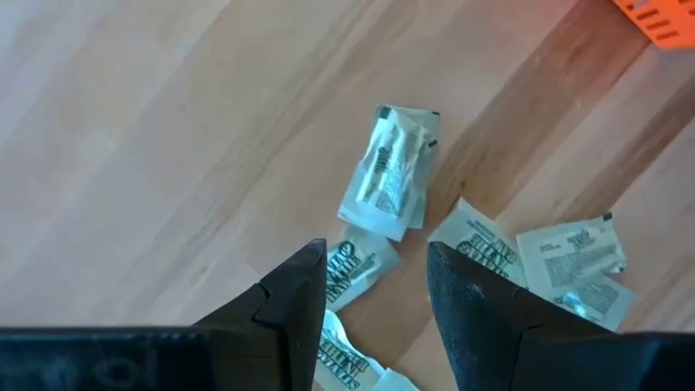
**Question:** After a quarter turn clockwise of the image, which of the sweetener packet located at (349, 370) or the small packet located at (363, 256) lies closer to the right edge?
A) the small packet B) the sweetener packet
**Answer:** A) the small packet

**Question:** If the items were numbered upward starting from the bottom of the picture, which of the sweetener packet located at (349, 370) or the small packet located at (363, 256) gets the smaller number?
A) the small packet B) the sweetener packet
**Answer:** B) the sweetener packet

